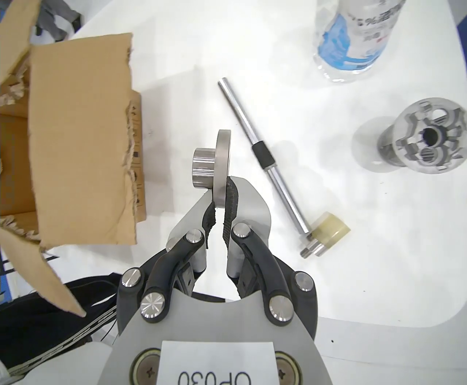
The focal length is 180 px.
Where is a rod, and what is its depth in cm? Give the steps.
Pixel: (255, 146)
Endpoints: (220, 79), (307, 233)
Apparent size = sqrt((307 - 220)^2 + (233 - 79)^2) = 177 px
True size ≈ 23.5 cm
Distance = focal length * true size / apparent size = 180 * 23.5 / 177 = 23.9 cm
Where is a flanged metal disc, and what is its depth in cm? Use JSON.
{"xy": [222, 159], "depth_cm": 11.7}
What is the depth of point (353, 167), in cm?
19.0
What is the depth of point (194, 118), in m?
0.276
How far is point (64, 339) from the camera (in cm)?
61.4
